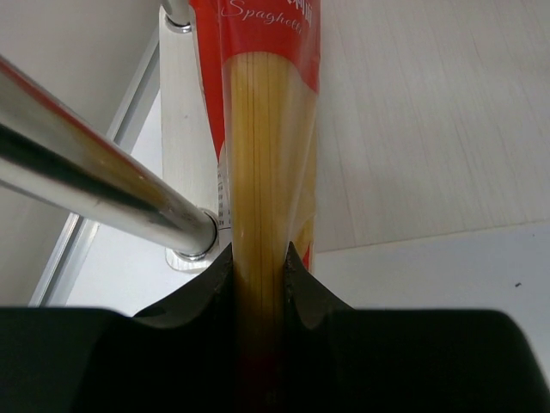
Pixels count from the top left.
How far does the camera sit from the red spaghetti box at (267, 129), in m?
Depth: 0.121 meters.
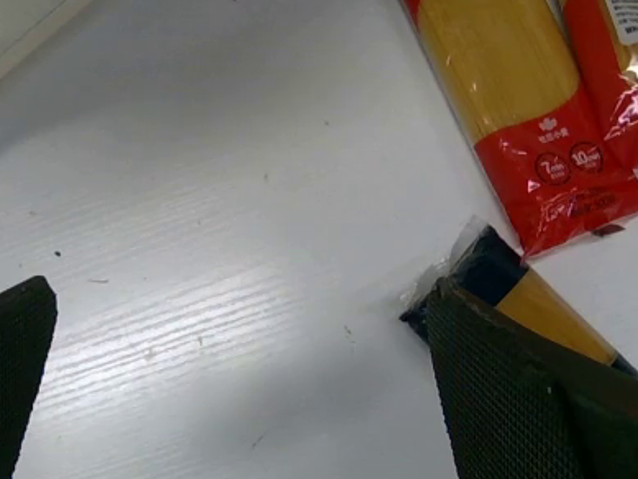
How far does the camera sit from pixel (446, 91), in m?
Depth: 0.396 meters.
